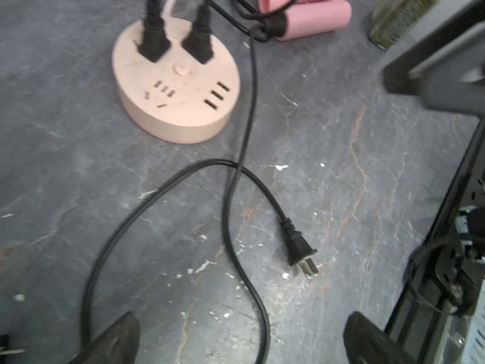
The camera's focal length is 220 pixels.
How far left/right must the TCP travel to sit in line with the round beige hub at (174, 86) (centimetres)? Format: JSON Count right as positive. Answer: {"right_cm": -5.9}
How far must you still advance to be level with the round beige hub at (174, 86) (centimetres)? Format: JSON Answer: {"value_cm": 14.9}
